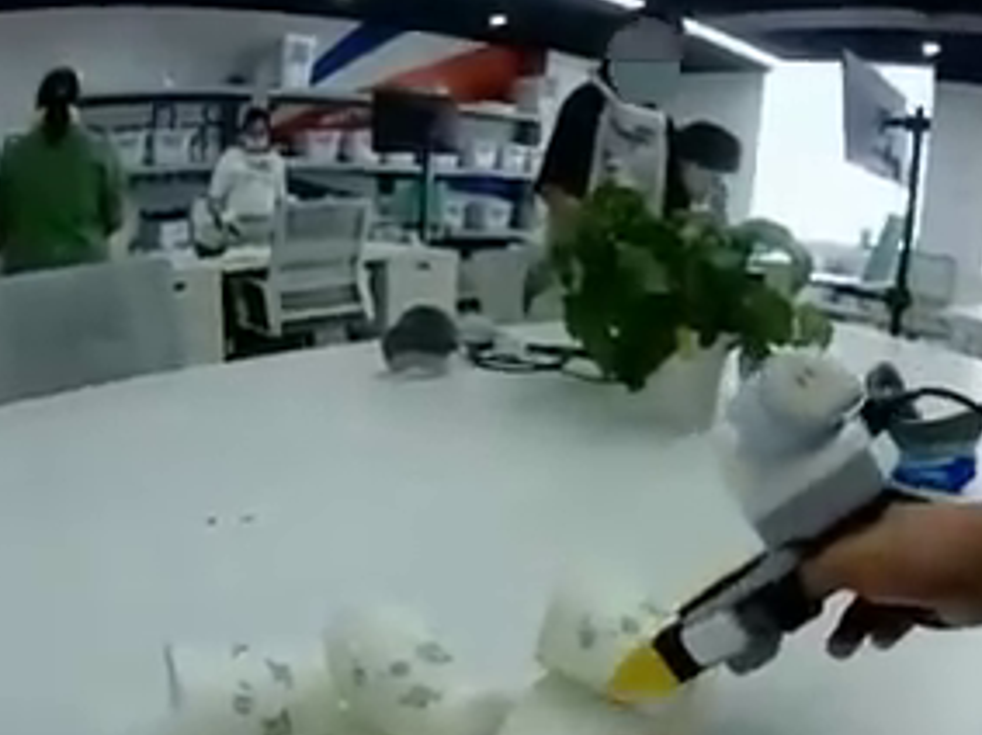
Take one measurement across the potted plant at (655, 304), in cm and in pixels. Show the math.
Actual size ≈ 28.5 cm
Opposite edges: (587, 352), (769, 225)
Size in pixels = √((769 - 587)² + (352 - 225)²) = 222 px
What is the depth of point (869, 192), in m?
5.24
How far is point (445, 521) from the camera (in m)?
0.63
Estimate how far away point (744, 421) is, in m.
0.32
